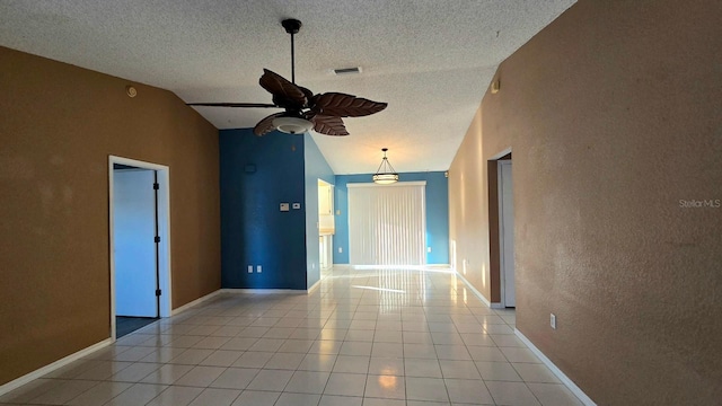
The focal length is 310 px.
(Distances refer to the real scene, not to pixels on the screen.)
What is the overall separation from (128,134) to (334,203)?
4878mm

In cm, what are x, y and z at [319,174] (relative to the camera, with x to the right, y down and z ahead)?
(-84, -59, 635)

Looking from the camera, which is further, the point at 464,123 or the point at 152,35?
the point at 464,123

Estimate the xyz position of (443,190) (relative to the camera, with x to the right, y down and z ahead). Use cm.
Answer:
(208, -32, 778)

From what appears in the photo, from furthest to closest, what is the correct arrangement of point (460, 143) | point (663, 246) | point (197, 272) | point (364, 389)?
point (460, 143) → point (197, 272) → point (364, 389) → point (663, 246)

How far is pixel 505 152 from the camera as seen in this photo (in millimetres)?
3518

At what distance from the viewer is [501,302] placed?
164 inches

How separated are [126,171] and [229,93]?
1713mm

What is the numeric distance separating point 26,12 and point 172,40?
864 mm

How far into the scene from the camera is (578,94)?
7.02 feet

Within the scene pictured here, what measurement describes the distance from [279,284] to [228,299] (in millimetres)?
800

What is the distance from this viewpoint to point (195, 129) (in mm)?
4719

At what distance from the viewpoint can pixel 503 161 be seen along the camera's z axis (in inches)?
159

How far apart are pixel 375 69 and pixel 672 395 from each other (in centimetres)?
332

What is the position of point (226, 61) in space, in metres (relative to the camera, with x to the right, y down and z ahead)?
(-1.34, -1.40, 3.08)

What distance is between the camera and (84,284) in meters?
3.00

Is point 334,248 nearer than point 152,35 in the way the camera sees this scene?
No

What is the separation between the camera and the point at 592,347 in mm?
2039

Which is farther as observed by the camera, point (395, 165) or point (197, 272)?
point (395, 165)

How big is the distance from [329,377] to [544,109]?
2794 millimetres

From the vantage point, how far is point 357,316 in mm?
3967

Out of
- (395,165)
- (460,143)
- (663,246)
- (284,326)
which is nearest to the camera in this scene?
(663,246)

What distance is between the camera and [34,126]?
263 centimetres
